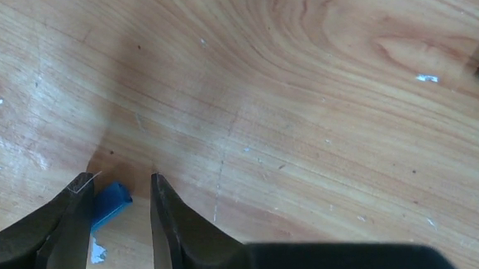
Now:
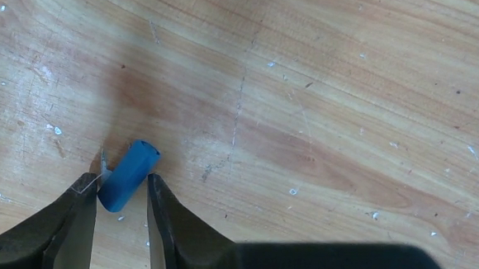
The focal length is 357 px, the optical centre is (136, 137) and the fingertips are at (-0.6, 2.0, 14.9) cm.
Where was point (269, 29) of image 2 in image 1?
[244, 119]
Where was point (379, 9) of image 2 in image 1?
[340, 101]
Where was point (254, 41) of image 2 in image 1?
[231, 129]
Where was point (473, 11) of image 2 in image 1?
[420, 103]
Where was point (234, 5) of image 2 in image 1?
[211, 99]
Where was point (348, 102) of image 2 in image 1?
[317, 181]
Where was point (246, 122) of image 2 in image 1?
[226, 200]
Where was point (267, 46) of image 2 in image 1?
[243, 133]
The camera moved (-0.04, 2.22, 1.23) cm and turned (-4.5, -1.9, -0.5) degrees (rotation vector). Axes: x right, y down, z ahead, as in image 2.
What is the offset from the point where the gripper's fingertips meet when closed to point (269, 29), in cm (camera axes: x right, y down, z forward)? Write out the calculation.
Same point in image 1: (244, 119)
Lens distortion: small
Without the rotation = (244, 119) rotated by (4.5, 1.9, 0.5) degrees = (258, 91)
Parallax in y = 91 - 29 = 62 px
Pixels from centre = 91 - 137 = -46 px
Depth = (focal length · move down - pixels from centre · move ahead) / parallax = (357 · 2.22 - (-46) · 1.23) / 62 = (792.54 - (-56.58)) / 62 = 849.12 / 62 = 13.7 cm
Right of the camera = (x - centre x) · depth / focal length = (269 - 136) · 13.7 / 357 = 5.1 cm
Down from the camera = (y - centre y) · depth / focal length = (29 - 137) · 13.7 / 357 = -4.1 cm
Offset = (right, down, depth) - fingertips = (5.1, -4.1, 13.7) - (-0.6, 2.0, 14.9) = (5.7, -6.1, -1.2) cm
Would closing now pinch that exact spot? no
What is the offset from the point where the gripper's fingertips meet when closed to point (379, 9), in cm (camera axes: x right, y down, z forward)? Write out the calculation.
Same point in image 1: (340, 101)
Lens distortion: small
Without the rotation = (340, 101) rotated by (4.5, 1.9, 0.5) degrees = (359, 73)
Parallax in y = 73 - 9 = 64 px
Pixels from centre = 73 - 137 = -64 px
Depth = (focal length · move down - pixels from centre · move ahead) / parallax = (357 · 2.22 - (-64) · 1.23) / 64 = (792.54 - (-78.72)) / 64 = 871.26 / 64 = 13.6 cm
Right of the camera ≈ 9.4 cm
Down from the camera ≈ -5.0 cm
Offset = (right, down, depth) - fingertips = (9.4, -5.0, 13.6) - (-0.6, 2.0, 14.9) = (10.0, -7.0, -1.3) cm
Would closing now pinch that exact spot? no
